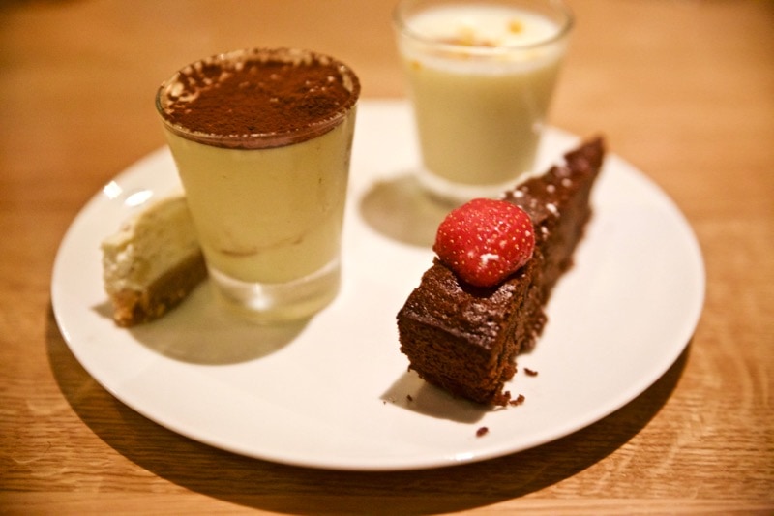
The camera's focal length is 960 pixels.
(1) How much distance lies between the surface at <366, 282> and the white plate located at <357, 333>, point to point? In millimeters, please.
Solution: It comes to 29 mm.
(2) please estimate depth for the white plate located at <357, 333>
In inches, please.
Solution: Looks like 11.8 in.
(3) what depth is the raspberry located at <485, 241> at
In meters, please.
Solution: Roughly 0.269 m.
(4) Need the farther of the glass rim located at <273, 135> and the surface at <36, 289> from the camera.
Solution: The surface at <36, 289> is the farther one.
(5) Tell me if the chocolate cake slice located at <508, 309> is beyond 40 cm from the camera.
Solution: no
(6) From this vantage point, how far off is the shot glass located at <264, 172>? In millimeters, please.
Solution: Approximately 276 mm.
